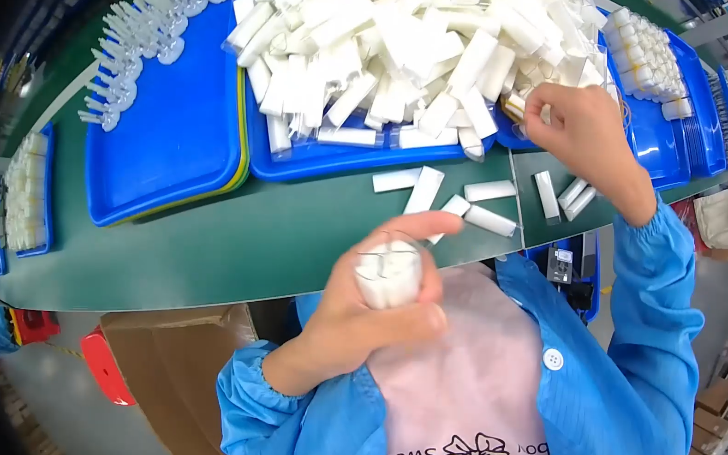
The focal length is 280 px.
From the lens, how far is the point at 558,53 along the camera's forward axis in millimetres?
166

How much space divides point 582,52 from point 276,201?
13.60 inches

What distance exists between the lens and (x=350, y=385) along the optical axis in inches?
8.13

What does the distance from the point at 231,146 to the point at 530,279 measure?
43.6 cm

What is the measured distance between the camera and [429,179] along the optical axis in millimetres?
255

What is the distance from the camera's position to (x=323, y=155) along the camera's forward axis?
27.1 centimetres

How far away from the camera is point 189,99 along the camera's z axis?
9.40 inches

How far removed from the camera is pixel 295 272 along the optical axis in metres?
0.293

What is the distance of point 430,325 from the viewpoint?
14.1 centimetres

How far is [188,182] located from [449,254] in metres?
0.284

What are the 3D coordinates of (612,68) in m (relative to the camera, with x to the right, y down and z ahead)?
(0.362, -0.241, 0.247)

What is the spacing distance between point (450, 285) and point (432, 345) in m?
0.122

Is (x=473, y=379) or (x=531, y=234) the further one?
(x=531, y=234)

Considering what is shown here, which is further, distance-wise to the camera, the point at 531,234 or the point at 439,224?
the point at 531,234

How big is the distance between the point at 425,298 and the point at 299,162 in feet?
0.582

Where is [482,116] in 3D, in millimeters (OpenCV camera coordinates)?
(102, -98, 219)

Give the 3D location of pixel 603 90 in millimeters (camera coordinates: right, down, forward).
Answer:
(181, -107, 139)

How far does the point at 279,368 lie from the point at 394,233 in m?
0.158

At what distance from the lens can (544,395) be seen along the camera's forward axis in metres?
0.147

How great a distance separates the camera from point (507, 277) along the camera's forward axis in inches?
14.07
